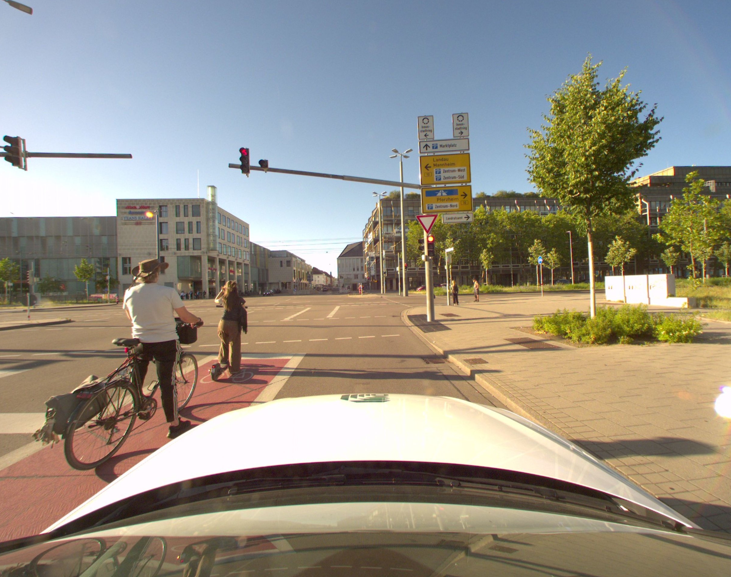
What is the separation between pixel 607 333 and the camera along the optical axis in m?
6.41

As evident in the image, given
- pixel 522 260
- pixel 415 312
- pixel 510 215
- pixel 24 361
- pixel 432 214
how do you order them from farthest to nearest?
pixel 522 260 → pixel 510 215 → pixel 415 312 → pixel 432 214 → pixel 24 361

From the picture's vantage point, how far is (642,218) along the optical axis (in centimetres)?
7067

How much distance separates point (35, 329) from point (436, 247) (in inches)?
2364

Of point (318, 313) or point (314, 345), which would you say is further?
point (318, 313)

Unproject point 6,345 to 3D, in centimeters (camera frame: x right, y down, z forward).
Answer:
(-974, 152, 779)

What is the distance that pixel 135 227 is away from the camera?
195ft

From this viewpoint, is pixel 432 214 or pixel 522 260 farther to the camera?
pixel 522 260

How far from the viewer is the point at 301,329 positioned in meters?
10.0

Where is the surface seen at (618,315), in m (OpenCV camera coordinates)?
(5.62, 0.60, 6.64)

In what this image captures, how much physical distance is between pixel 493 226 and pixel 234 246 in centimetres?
6225

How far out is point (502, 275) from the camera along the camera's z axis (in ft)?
239

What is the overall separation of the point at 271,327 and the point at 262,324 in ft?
2.86

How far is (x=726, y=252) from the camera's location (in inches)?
1857

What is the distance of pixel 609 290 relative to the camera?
54.0ft

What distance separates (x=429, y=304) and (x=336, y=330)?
12055 mm

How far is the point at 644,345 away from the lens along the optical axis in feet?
19.4

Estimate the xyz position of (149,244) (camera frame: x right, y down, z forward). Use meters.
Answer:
(-44.92, -9.05, 59.78)

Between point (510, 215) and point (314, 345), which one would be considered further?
point (510, 215)

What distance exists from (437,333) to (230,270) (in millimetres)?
74442

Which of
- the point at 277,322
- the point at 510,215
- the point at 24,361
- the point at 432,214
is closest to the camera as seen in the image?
the point at 24,361

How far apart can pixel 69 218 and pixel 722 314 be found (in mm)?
87629

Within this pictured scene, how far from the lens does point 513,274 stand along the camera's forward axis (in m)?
71.9
